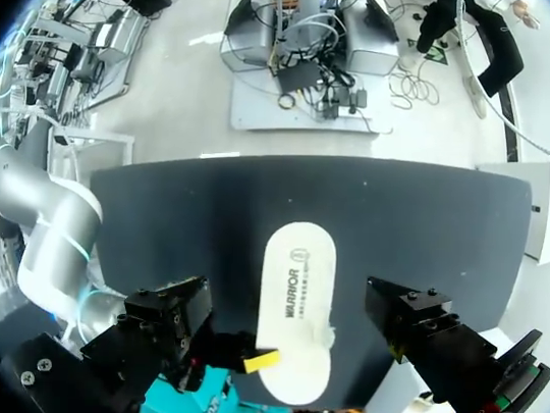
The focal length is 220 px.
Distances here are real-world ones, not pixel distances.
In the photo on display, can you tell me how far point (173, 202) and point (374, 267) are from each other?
0.390 meters

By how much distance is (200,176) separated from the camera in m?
0.372

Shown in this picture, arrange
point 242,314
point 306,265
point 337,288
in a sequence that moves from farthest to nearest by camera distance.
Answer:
point 242,314 > point 337,288 > point 306,265

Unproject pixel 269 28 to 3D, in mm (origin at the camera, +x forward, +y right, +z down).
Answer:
(710, -37, -786)

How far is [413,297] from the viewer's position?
6.4 centimetres

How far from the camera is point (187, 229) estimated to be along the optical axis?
0.389 m

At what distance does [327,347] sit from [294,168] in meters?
0.259

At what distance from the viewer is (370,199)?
0.324 m

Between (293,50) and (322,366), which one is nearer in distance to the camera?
(322,366)

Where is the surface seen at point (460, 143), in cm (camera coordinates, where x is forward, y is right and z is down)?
(88.2, 109.7, -38.0)

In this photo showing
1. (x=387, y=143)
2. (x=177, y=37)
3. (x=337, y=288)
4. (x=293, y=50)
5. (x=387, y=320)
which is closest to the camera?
(x=387, y=320)

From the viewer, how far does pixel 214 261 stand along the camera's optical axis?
15.25 inches

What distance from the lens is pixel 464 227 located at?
0.293 metres

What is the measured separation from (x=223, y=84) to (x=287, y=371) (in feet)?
4.282

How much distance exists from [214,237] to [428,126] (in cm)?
120.8

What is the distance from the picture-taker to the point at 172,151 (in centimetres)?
118.9

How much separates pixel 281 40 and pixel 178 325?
966 millimetres

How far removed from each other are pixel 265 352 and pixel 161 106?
1473mm

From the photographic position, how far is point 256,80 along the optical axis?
0.965 meters

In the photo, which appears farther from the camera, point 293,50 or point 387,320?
point 293,50

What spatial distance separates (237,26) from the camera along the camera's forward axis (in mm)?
704

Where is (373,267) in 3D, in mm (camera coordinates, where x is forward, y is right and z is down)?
(336, 170, 107)

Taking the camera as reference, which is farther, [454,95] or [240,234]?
[454,95]
